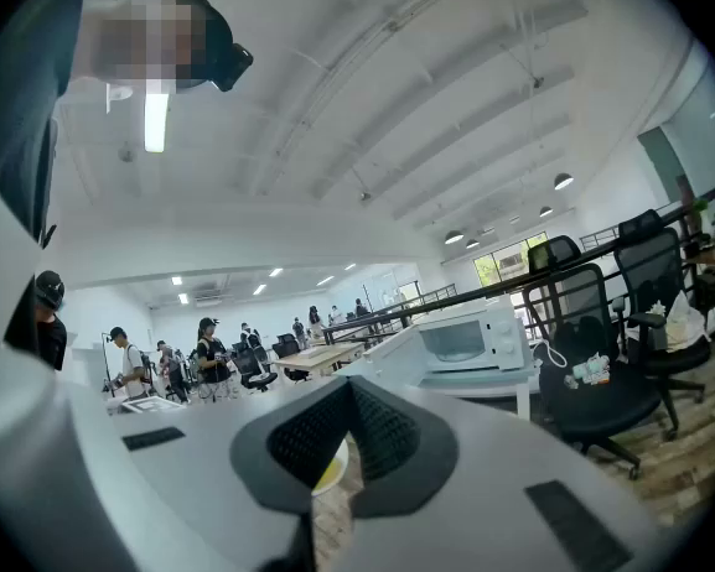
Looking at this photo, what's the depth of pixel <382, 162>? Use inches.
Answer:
129 inches
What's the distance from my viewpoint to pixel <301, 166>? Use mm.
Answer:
2665 millimeters
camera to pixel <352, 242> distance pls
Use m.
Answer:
4.09 meters
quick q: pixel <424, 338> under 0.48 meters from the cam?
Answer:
No
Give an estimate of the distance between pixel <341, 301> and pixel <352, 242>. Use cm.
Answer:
191 centimeters
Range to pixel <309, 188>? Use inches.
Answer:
129 inches
